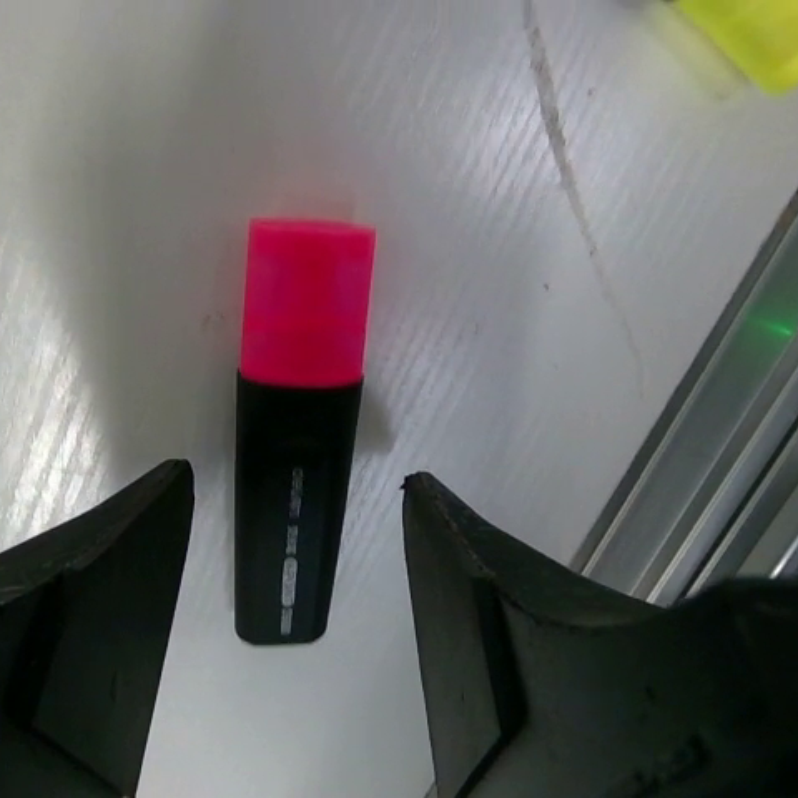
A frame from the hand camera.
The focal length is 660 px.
What is the distance between the camera and the pink cap?
Answer: 13 cm.
